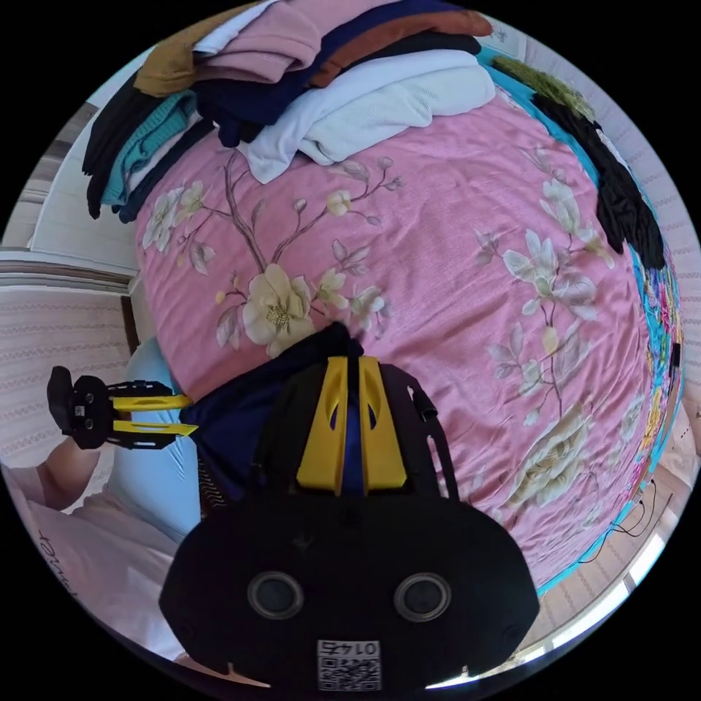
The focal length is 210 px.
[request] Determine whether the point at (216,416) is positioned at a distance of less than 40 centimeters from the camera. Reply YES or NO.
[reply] YES
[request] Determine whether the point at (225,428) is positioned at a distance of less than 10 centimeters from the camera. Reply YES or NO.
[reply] NO
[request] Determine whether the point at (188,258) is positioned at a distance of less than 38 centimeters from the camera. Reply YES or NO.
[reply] YES
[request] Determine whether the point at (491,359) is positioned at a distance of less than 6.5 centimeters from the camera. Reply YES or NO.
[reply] NO
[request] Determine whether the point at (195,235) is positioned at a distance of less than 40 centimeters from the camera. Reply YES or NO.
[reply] YES
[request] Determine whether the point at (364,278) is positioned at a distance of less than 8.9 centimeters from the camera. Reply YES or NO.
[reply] NO
